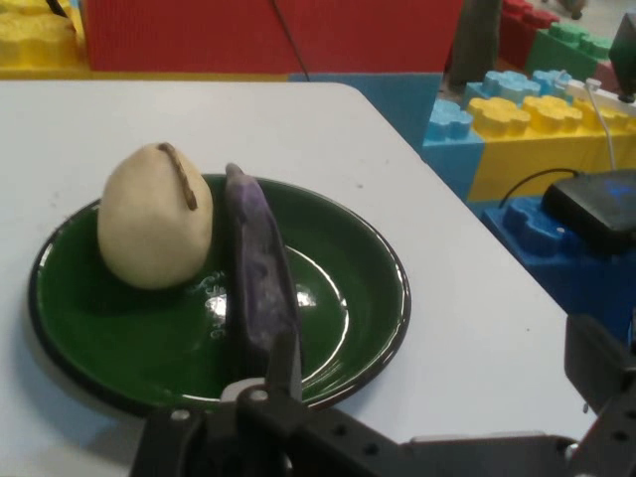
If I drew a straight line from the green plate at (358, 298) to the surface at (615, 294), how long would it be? 75.2 cm.
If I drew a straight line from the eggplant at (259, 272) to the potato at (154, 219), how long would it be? 6.8 cm.
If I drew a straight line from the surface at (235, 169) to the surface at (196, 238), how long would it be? 9.9 cm.
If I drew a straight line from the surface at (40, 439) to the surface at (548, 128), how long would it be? 124.8 cm.
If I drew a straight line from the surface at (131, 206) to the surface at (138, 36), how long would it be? 60.4 cm.
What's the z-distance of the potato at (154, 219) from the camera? 34.3 cm.
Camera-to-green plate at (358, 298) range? 39.7 cm.
